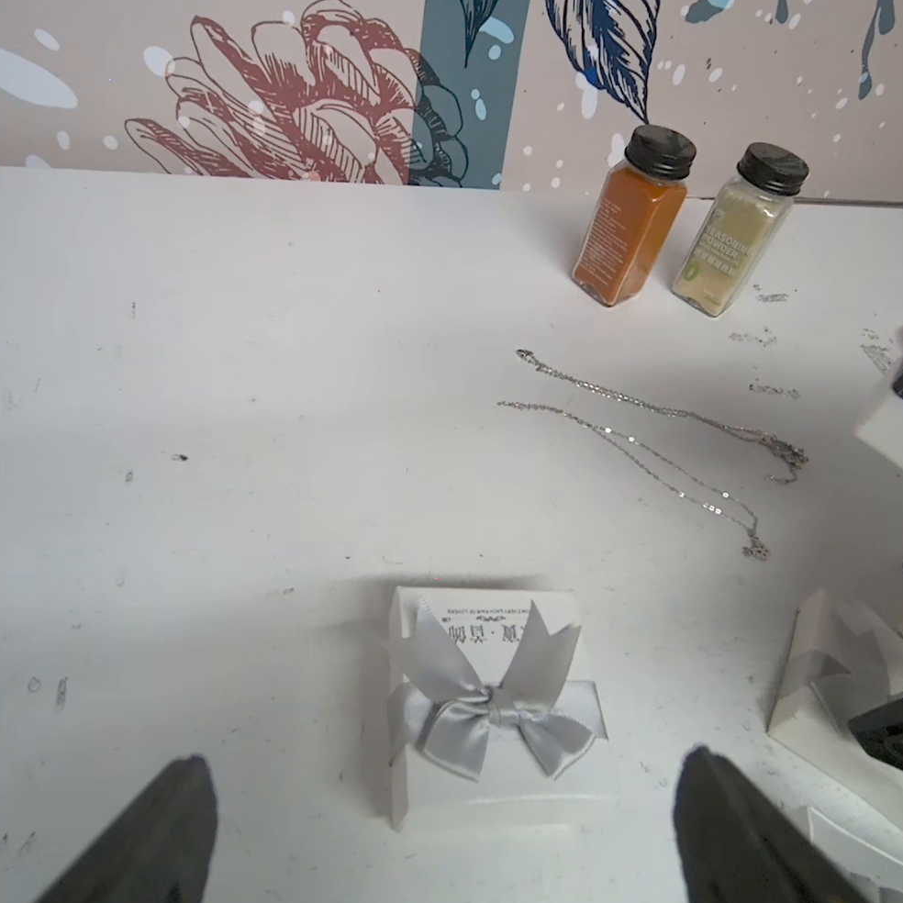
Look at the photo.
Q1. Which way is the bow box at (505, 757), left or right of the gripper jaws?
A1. right

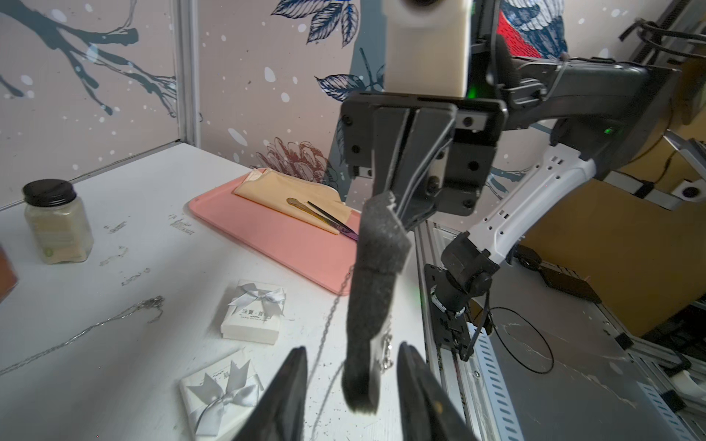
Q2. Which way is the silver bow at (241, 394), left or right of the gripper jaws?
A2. left

